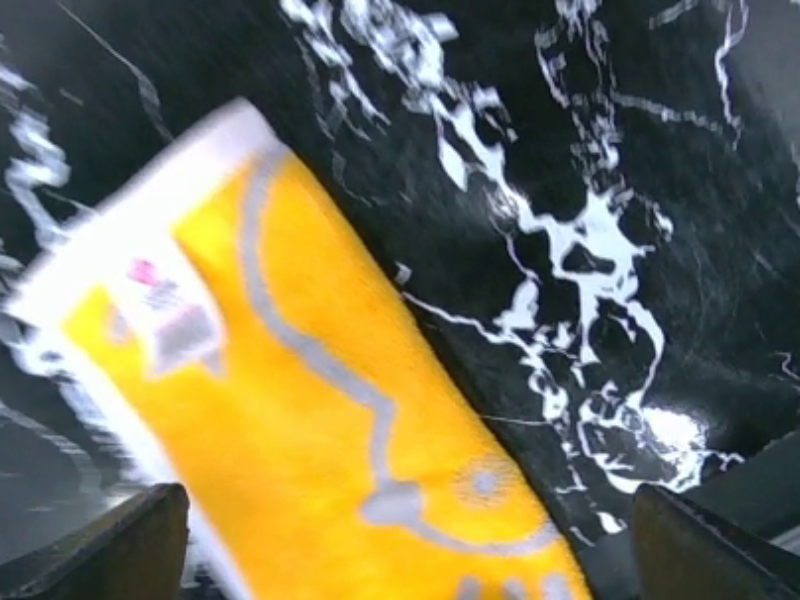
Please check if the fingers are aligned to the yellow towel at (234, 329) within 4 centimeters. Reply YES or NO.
NO
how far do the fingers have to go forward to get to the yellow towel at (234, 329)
Approximately 11.6 centimeters.
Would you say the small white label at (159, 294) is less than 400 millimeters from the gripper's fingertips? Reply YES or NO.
YES
